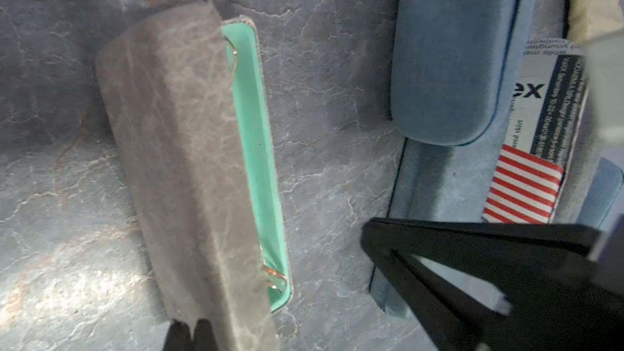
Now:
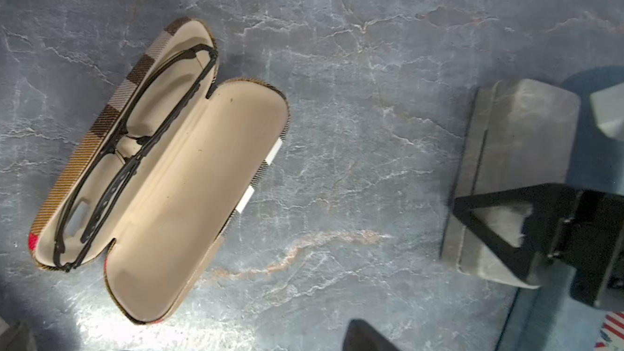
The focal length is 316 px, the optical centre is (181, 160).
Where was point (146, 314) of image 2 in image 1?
out of view
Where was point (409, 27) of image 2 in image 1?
out of view
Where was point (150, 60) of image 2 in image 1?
out of view
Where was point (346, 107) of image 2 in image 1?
[30, 11]
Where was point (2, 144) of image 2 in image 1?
out of view
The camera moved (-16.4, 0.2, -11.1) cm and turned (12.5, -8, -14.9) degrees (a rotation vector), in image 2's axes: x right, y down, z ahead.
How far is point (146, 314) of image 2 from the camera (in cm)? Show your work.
In image 1: out of view, so can't triangulate
Estimated depth ≈ 18.6 cm
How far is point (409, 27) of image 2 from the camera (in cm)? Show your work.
In image 1: out of view, so can't triangulate
Estimated depth ≈ 26.7 cm
